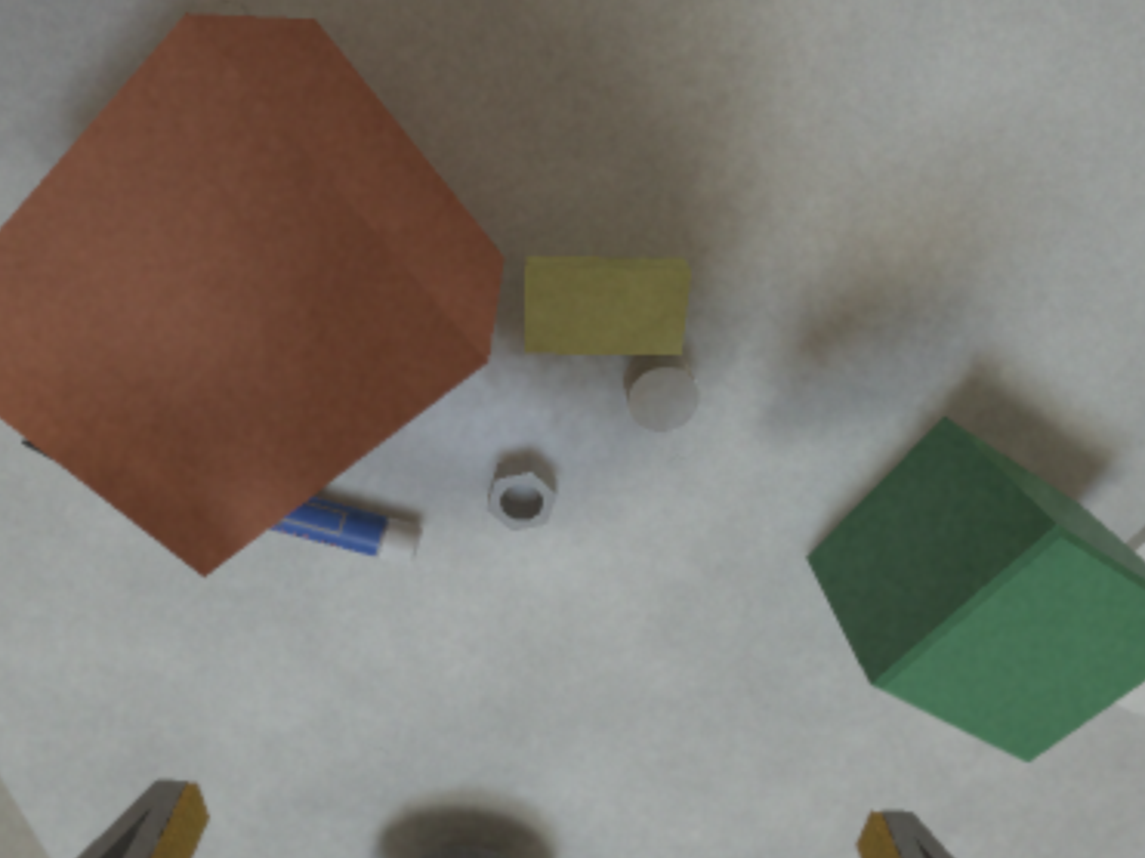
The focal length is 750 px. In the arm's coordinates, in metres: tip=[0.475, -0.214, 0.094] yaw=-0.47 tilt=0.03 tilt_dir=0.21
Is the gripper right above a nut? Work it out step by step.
Nut: at (513, 507)
Spot straight below the gripper: (535, 486)
Gap right in the image ~ -0.005 m
Gap up in the image ~ -0.005 m
Image right, in the arm's axes = (cos(yaw), sin(yaw)) = (cos(-0.47), sin(-0.47)) = (0.892, -0.453)
Image up, in the arm's axes = (-sin(yaw), cos(yaw)) = (0.453, 0.892)
Move = gap right * image right + gap up * image up = -0.005 * (0.892, -0.453) + (-0.005) * (0.453, 0.892) = (-0.007, -0.002) m
Target = tip + move = (0.475, -0.214) + (-0.007, -0.002) = (0.468, -0.216) m
Distance to move = sqrt((-0.007)**2 + (-0.002)**2) = 0.007 m
Lined up (within 0.02 m)? 0.007 < 0.02, so yes
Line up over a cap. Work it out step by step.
Cap: at (662, 393)
Spot straight below the gripper: (535, 486)
Gap right in the image ~ 0.027 m
Gap up in the image ~ 0.033 m
Image right, in the arm's axes = (cos(yaw), sin(yaw)) = (cos(-0.47), sin(-0.47)) = (0.892, -0.453)
Image up, in the arm's axes = (-sin(yaw), cos(yaw)) = (0.453, 0.892)
Move = gap right * image right + gap up * image up = 0.027 * (0.892, -0.453) + 0.033 * (0.453, 0.892) = (0.039, 0.017) m
Target = tip + move = (0.475, -0.214) + (0.039, 0.017) = (0.514, -0.197) m
Distance to move = sqrt(0.039**2 + 0.017**2) = 0.043 m
Lined up before the move (within 0.02 m)? 0.043 >= 0.02, so no
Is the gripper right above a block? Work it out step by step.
Block: at (606, 304)
Spot straight below the gripper: (535, 486)
Gap right in the image ~ 0.014 m
Gap up in the image ~ 0.052 m
Image right, in the arm's axes = (cos(yaw), sin(yaw)) = (cos(-0.47), sin(-0.47)) = (0.892, -0.453)
Image up, in the arm's axes = (-sin(yaw), cos(yaw)) = (0.453, 0.892)
Move = gap right * image right + gap up * image up = 0.014 * (0.892, -0.453) + 0.052 * (0.453, 0.892) = (0.036, 0.040) m
Target = tip + move = (0.475, -0.214) + (0.036, 0.040) = (0.511, -0.174) m
Distance to move = sqrt(0.036**2 + 0.040**2) = 0.054 m
Lined up (within 0.02 m)? 0.054 >= 0.02, so no
